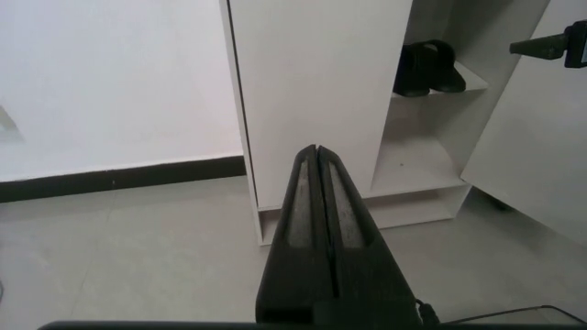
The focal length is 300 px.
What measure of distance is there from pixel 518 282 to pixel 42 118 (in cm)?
110.3

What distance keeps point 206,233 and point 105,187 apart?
0.31 meters

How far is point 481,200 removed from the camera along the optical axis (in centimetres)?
79.4

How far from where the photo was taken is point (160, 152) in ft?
2.52

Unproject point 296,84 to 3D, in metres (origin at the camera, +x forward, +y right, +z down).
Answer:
(0.440, 0.007, -0.120)

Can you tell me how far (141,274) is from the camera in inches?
25.87

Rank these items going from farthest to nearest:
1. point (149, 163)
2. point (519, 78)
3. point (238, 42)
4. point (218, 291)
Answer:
point (149, 163) > point (218, 291) > point (519, 78) > point (238, 42)

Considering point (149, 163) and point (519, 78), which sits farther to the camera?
point (149, 163)

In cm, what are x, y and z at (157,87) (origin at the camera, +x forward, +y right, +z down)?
(66.9, -29.8, -17.7)

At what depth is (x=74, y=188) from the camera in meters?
0.78

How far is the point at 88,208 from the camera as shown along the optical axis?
0.77 m

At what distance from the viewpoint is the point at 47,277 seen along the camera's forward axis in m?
0.65

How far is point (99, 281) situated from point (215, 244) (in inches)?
9.96

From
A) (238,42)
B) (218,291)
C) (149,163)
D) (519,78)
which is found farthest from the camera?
(149,163)

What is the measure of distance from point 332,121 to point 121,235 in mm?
577

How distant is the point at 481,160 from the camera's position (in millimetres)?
607

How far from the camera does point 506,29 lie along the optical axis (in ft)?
1.68

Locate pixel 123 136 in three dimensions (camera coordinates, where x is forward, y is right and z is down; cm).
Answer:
(72.4, -40.5, -7.5)

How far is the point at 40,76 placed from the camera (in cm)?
61.7

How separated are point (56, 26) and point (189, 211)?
0.46 m

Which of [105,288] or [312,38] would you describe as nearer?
[312,38]

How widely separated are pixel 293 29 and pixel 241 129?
16.3 cm

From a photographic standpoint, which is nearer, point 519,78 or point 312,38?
point 312,38
